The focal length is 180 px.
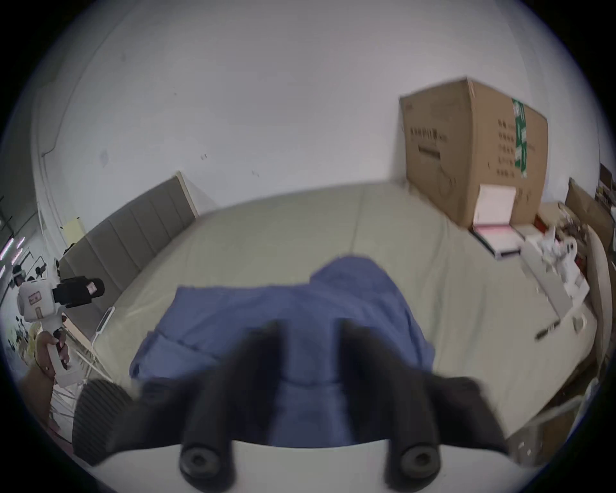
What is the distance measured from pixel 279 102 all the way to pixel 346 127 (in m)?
0.41

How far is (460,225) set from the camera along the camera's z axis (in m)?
0.49

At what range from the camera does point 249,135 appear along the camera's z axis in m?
0.93

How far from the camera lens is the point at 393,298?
0.33 m

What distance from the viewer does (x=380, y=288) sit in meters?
0.36

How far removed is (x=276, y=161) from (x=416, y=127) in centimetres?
80.6

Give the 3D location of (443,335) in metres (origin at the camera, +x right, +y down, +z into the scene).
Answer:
(0.251, 0.164, 0.251)

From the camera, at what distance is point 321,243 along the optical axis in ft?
1.88

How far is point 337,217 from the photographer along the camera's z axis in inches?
27.48

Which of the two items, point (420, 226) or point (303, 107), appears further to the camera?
point (303, 107)

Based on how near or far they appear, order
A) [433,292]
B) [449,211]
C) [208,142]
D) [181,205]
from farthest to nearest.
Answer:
[181,205] → [208,142] → [449,211] → [433,292]

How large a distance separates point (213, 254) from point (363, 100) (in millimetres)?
1075

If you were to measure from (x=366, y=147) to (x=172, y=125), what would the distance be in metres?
1.33

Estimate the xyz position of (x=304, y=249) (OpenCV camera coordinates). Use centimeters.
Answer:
(-1.0, 1.0, 56.3)

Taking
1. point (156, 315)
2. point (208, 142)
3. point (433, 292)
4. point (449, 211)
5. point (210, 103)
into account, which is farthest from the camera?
point (208, 142)

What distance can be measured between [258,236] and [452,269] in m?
0.66

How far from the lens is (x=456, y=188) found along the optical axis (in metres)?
0.48

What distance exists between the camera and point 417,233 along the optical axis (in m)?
0.51

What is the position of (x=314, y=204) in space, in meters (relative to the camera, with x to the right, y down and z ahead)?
(0.033, -0.198, 0.846)

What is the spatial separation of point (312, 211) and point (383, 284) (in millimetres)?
508

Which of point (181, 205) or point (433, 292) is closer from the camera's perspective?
point (433, 292)

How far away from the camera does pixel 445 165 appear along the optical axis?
0.52 meters

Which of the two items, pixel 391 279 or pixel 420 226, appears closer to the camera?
pixel 391 279
